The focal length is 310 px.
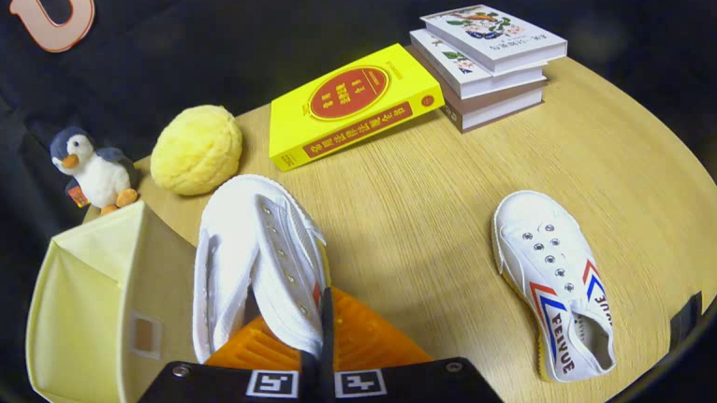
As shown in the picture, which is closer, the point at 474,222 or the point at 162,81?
the point at 474,222

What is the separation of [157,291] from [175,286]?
0.02 m

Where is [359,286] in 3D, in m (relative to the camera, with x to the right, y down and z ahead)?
(0.004, 0.101, 0.307)

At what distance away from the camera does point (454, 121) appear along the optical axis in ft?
1.36

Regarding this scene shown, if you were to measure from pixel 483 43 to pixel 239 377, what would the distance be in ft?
1.63

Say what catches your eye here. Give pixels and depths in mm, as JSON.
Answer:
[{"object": "yellow book", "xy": [353, 103], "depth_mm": 419}, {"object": "pale yellow fabric storage box", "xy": [81, 310], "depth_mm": 237}, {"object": "white canvas shoe", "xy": [259, 264], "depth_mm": 123}, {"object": "penguin plush", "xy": [95, 170], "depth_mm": 441}, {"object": "wooden table", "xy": [418, 217], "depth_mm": 344}, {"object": "yellow fuzzy ball", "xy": [196, 150], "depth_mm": 394}]

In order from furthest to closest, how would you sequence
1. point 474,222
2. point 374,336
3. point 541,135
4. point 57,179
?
point 57,179, point 541,135, point 474,222, point 374,336

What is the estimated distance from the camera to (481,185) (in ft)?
1.13

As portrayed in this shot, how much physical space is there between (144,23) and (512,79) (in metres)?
0.73

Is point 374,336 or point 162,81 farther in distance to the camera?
point 162,81

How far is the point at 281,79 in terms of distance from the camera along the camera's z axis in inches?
24.59

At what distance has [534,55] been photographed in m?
0.34

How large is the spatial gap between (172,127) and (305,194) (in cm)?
24.2

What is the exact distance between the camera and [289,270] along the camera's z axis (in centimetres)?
13.0

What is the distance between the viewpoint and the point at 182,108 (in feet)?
2.12

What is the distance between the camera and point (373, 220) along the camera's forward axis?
0.36 meters

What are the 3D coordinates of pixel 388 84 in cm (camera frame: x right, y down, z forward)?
(4.9, -19.2, 41.5)

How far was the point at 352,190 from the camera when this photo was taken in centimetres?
39.4
